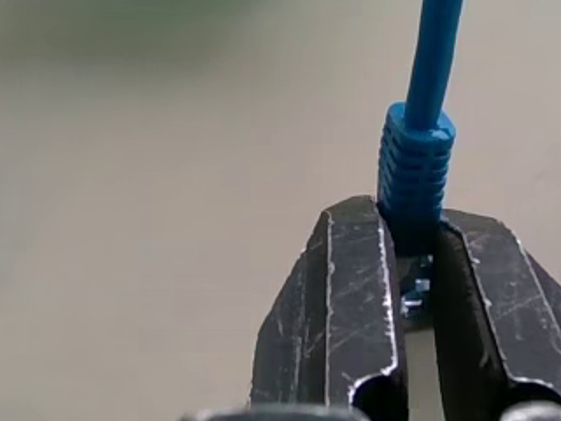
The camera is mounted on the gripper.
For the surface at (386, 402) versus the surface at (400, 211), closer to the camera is the surface at (386, 402).
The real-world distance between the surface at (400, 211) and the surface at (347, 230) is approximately 0.008 meters.
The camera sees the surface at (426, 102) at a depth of 0.078 meters.
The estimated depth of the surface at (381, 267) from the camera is 0.074 meters.
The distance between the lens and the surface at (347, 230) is 0.081 meters.
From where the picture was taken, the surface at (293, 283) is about 0.076 meters away.
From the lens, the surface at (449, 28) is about 0.075 meters away.
